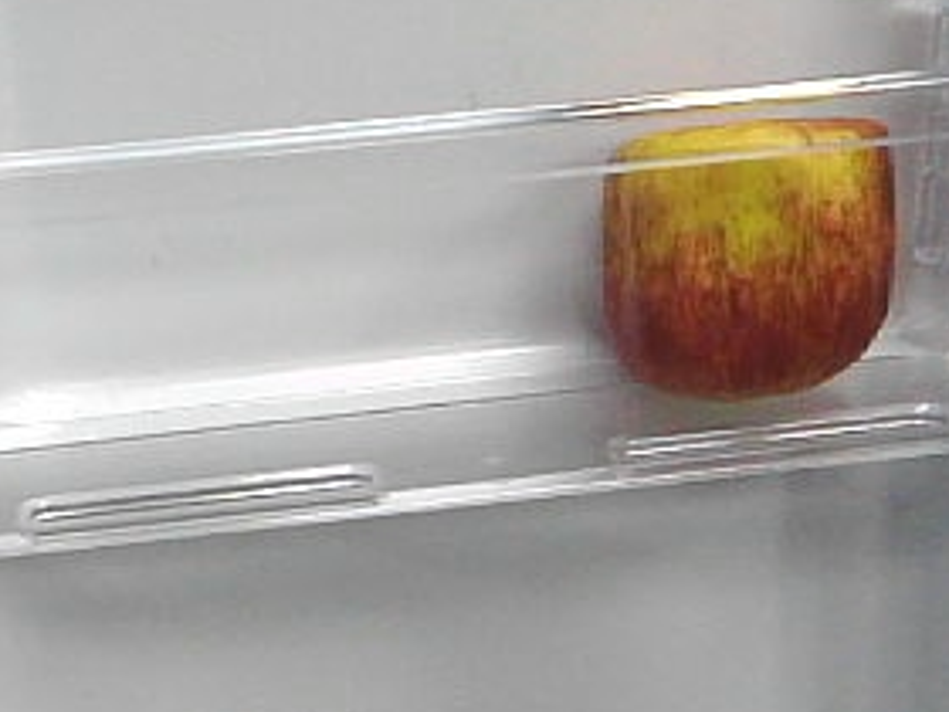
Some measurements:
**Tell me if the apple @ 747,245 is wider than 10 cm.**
nope

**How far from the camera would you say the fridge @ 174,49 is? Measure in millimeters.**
~394 mm

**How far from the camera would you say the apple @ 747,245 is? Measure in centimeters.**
~37 cm

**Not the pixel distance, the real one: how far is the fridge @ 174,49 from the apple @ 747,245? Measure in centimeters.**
~14 cm

